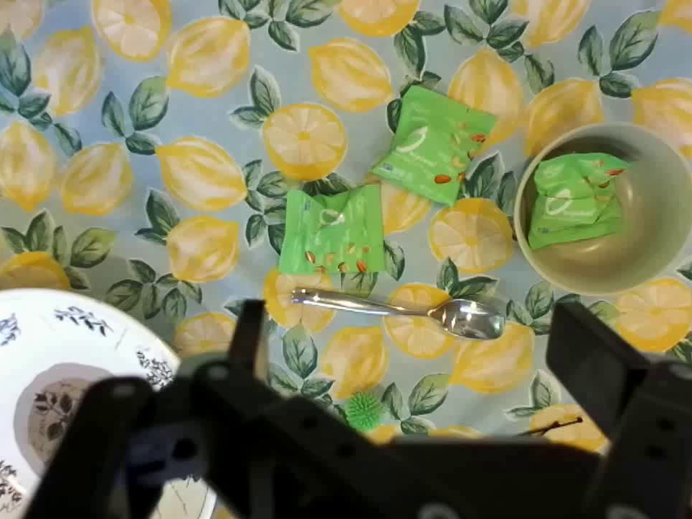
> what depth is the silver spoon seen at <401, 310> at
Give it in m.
0.533 meters
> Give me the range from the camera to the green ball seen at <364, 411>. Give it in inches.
21.8 inches
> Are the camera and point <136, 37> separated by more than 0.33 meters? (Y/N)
Y
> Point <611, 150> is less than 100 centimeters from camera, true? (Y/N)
Y
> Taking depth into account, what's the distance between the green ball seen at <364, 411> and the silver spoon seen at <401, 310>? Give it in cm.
11.6 centimeters
